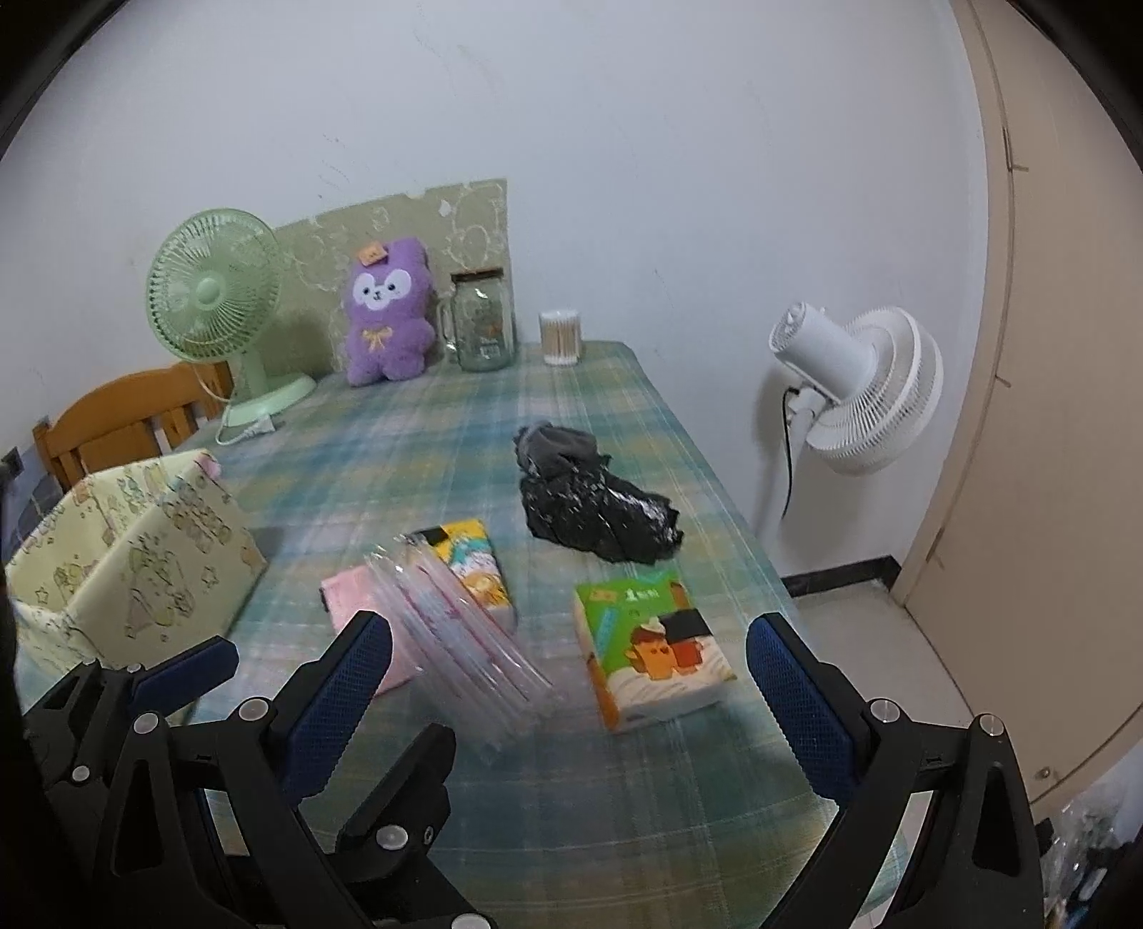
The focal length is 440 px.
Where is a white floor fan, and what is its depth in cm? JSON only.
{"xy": [866, 394], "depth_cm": 52.0}
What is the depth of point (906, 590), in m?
0.993
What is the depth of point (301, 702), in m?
0.069
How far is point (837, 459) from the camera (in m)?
0.565
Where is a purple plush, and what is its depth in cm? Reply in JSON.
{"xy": [391, 336], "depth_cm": 55.2}
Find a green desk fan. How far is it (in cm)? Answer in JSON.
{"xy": [220, 314], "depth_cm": 40.5}
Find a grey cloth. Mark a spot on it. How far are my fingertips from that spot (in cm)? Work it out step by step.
Where the fingertips would meet: at (571, 614), depth: about 12.9 cm
Grey cloth: at (549, 449), depth: about 31.0 cm
Ahead = object depth - fingertip depth = 31.0 - 12.9 = 18.1 cm
Right of the fingertips: about -1.4 cm
Down from the fingertips: about -6.7 cm
Straight-line distance = sqrt(ahead^2 + right^2 + down^2) = sqrt(18.1^2 + (-1.4)^2 + (-6.7)^2) = 19.4 cm
